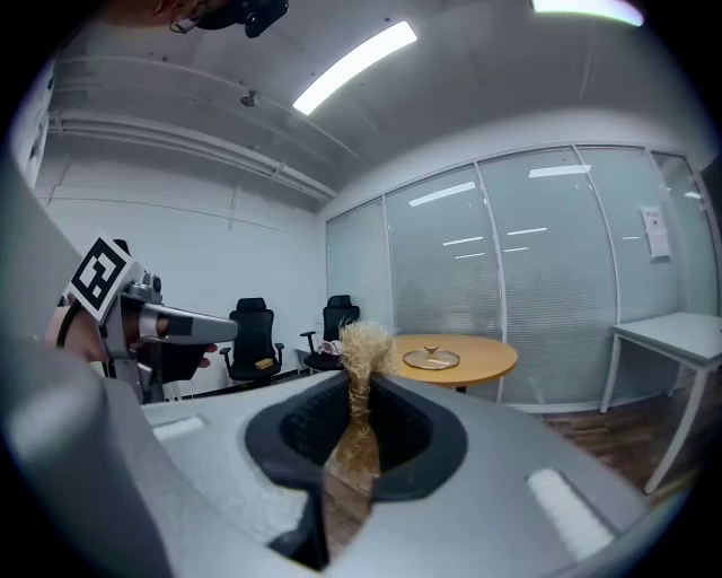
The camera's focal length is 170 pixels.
<question>How much distance separates the camera from the spot at (288, 174)?</question>
<answer>Maybe 1.99 m.</answer>
<question>Determine whether the spot at (503, 190) is positioned farther from the camera than the spot at (401, 227).</question>
<answer>No</answer>
<question>is the spot at (446, 288) further away than 3.5 m from cam</question>
<answer>No</answer>
<question>I want to know how far the spot at (307, 314) is from the camera.</question>
<answer>I'd say 2.54 m.</answer>
<question>Say whether the spot at (422, 296) sits closer to the lens than the spot at (309, 156) does.</question>
<answer>Yes</answer>
<question>I want to know how far the spot at (503, 190) is from the spot at (309, 156).</question>
<answer>The distance is about 2.93 m.</answer>
